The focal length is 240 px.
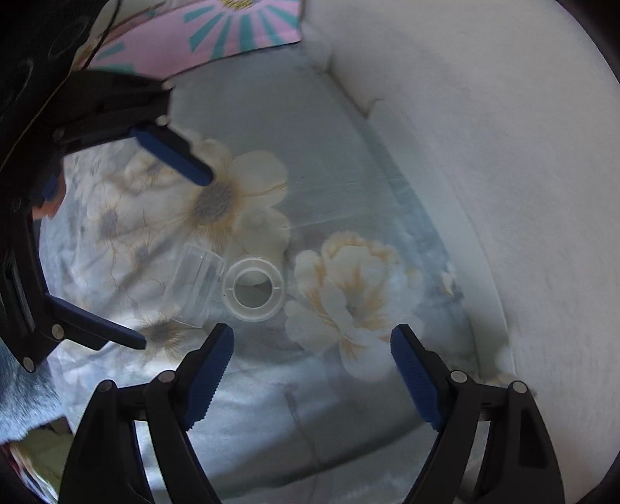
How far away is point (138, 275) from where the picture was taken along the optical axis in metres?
0.148

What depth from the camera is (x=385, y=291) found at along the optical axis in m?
0.158

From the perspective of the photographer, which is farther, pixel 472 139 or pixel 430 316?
pixel 430 316

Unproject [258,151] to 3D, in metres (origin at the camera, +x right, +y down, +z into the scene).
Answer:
(-0.042, -0.094, 0.188)

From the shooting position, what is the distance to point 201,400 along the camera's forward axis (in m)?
0.068

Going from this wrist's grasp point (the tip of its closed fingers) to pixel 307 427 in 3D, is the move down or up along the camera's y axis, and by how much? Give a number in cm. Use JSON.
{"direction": "down", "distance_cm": 7.6}

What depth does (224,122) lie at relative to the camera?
0.637ft

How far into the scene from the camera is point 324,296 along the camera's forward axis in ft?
0.510

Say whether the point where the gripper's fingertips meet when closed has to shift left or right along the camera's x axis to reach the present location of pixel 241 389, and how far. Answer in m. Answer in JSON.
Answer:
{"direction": "left", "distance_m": 0.044}

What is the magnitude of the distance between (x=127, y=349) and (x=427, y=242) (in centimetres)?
24.6

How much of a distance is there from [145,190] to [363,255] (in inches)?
7.42

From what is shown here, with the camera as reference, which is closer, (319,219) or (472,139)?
(472,139)

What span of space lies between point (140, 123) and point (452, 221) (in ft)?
0.693

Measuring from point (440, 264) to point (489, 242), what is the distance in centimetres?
4.9

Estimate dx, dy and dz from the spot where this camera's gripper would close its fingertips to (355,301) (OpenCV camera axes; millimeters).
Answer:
(30, -9, 26)

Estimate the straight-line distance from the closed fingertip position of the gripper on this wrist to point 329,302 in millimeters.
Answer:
31

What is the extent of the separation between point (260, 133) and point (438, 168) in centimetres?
15.3

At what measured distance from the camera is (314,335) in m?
0.152

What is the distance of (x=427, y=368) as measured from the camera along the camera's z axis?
0.073m

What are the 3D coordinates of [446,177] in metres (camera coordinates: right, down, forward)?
(0.099, -0.059, 0.142)

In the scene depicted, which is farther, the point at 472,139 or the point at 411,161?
the point at 411,161

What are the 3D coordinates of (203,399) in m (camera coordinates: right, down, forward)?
(-0.037, 0.050, 0.070)

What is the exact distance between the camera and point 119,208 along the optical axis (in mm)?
159

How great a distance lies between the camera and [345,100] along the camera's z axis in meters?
0.213

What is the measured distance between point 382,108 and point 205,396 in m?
0.229
